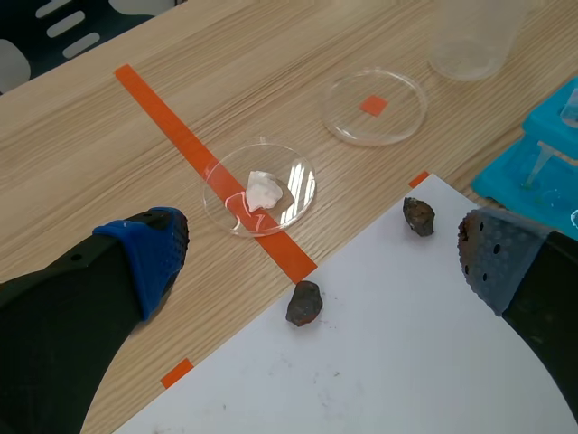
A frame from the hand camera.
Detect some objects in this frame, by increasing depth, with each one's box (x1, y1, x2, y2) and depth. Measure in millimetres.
dark brown rock: [286, 281, 322, 326]; 211 mm
white paper sheet: [117, 176, 578, 434]; 213 mm
dark brown rock: [403, 197, 435, 237]; 234 mm
white chunk: [246, 171, 283, 212]; 264 mm
clear petri dish: [202, 138, 316, 237]; 279 mm
translucent plastic cup: [429, 0, 529, 80]; 293 mm
clear petri dish: [322, 68, 427, 146]; 315 mm
dark green chair: [0, 0, 152, 79]; 811 mm

